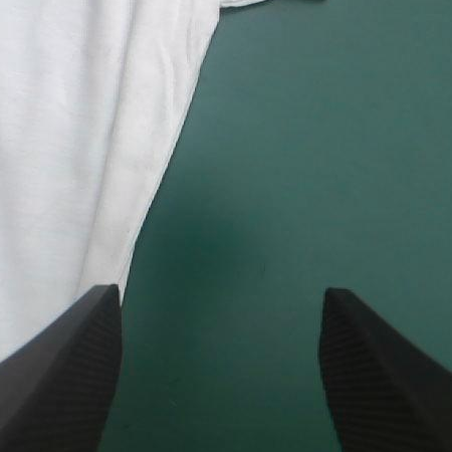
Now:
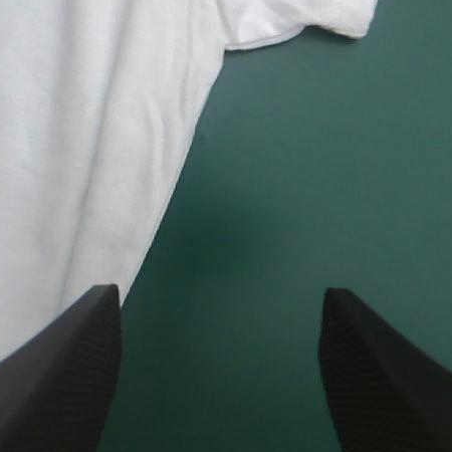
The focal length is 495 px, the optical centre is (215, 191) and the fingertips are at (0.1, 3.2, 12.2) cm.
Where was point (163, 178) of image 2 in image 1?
[173, 112]
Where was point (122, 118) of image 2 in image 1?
[140, 62]
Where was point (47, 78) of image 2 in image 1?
[78, 36]
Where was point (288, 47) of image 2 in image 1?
[271, 4]
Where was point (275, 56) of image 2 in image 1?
[261, 14]
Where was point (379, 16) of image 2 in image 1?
out of view
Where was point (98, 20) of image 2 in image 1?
out of view
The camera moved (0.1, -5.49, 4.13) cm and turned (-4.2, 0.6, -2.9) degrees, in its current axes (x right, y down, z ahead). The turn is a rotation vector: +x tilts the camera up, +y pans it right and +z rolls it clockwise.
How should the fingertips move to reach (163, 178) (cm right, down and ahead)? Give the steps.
Match in image 1: (173, 112)
Lens distortion: small
Corrected for the turn = (173, 112) rotated by (4.2, -0.6, 2.9) degrees = (172, 72)
Disparity in y = 72 - 178 = -106 px
Pixels from centre = 72 - 191 = -119 px
Depth = (focal length * move down - pixels from centre * move ahead) / disparity = (495 * (-5.49) - (-119) * 4.13) / (-106) = (-2717.55 - (-491.47)) / (-106) = -2226.08 / (-106) = 21.0 cm
Right of the camera = (x - centre x) * depth / focal length = (163 - 215) * 21.0 / 495 = -2.2 cm
Down from the camera = (y - centre y) * depth / focal length = (178 - 191) * 21.0 / 495 = -0.6 cm
From the fingertips = (right, down, depth) - fingertips = (-2.2, -0.6, 21.0) - (0.1, 3.2, 12.2) = (-2.3, -3.8, 8.8) cm
Between the fingers? no
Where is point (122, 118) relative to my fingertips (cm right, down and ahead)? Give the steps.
Match in image 1: (140, 62)
Lens distortion: small
Corrected for the turn = (140, 62) rotated by (4.2, -0.6, 2.9) degrees = (141, 18)
Disparity in y = 18 - 118 = -100 px
Pixels from centre = 18 - 191 = -173 px
Depth = (focal length * move down - pixels from centre * move ahead) / disparity = (495 * (-5.49) - (-173) * 4.13) / (-100) = (-2717.55 - (-714.49)) / (-100) = -2003.06 / (-100) = 20.0 cm
Right of the camera = (x - centre x) * depth / focal length = (122 - 215) * 20.0 / 495 = -3.8 cm
Down from the camera = (y - centre y) * depth / focal length = (118 - 191) * 20.0 / 495 = -2.9 cm
From the fingertips = (right, down, depth) - fingertips = (-3.8, -2.9, 20.0) - (0.1, 3.2, 12.2) = (-3.9, -6.1, 7.8) cm
Between the fingers? no
